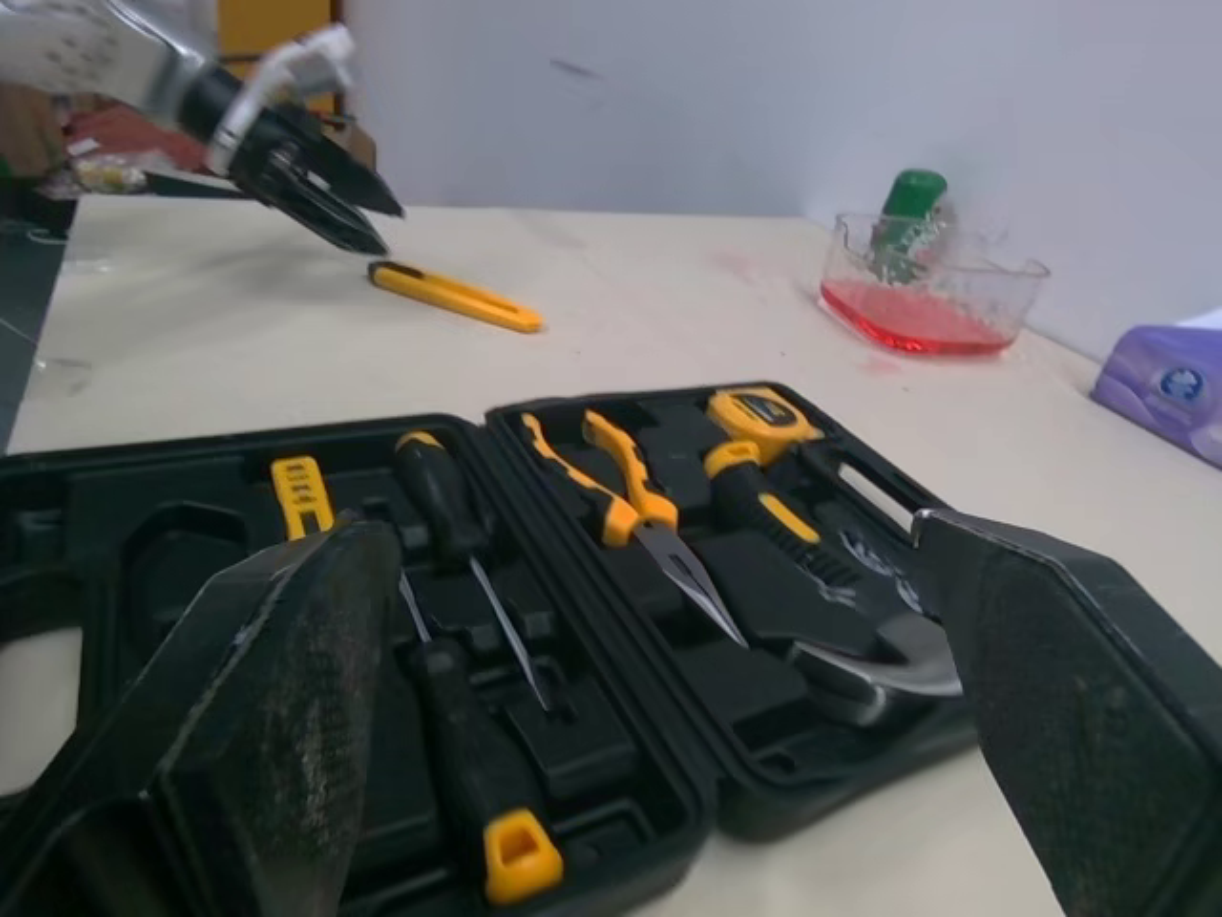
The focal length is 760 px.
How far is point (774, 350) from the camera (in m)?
0.573
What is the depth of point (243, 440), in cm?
31.3
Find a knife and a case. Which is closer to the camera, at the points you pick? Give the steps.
Knife: at (461, 298), depth: about 53.1 cm
Case: at (575, 575), depth: about 27.1 cm
Compare the depths: 27.1 < 53.1
Closer: case
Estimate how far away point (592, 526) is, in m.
0.307
